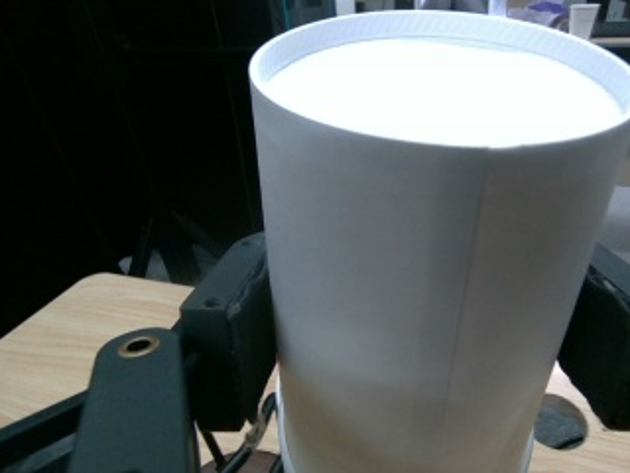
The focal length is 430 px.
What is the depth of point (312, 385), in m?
0.074
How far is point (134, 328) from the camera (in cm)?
45.0
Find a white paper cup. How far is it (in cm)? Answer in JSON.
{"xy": [428, 168], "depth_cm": 4.6}
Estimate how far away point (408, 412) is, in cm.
6.7
